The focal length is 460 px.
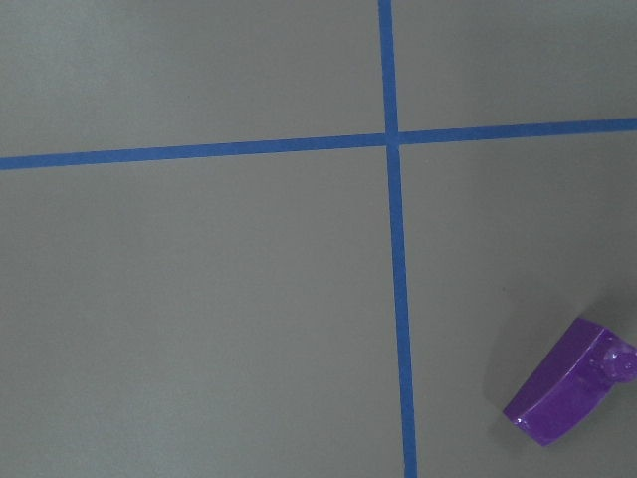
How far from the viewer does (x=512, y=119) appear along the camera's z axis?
0.356 m

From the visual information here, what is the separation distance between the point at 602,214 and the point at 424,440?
222 millimetres

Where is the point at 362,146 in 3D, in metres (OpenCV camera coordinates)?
(0.034, -0.074, 0.361)

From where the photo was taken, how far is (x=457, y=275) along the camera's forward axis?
35.9 centimetres

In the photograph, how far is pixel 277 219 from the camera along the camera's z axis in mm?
364

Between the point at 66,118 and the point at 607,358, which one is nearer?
the point at 607,358

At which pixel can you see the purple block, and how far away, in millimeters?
[573,383], 324 millimeters

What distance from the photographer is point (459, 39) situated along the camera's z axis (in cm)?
35.7

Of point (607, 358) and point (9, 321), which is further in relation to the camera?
point (9, 321)

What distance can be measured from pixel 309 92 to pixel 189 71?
9.6 centimetres

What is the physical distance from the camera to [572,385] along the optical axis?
0.325 metres

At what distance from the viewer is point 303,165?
0.363m

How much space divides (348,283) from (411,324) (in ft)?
0.191

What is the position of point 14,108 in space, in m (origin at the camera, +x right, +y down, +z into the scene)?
(-0.245, -0.108, 0.371)

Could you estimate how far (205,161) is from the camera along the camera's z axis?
0.366m

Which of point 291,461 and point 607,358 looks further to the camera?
point 291,461

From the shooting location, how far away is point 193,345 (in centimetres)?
36.7

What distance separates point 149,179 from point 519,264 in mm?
296
